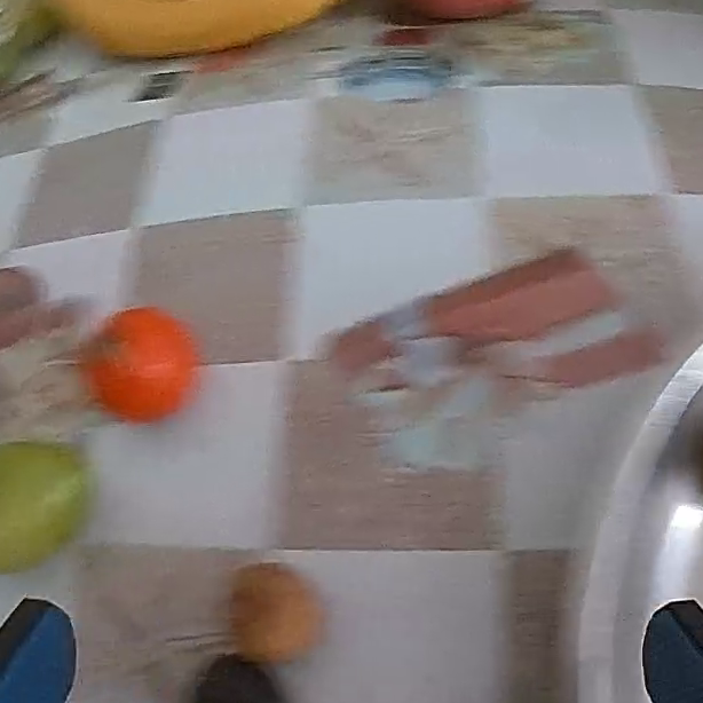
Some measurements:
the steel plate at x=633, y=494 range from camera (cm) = 15.9
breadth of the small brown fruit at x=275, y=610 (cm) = 2.6
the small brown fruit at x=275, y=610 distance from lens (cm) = 17.1
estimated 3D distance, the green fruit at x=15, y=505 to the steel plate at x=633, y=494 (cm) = 17.0
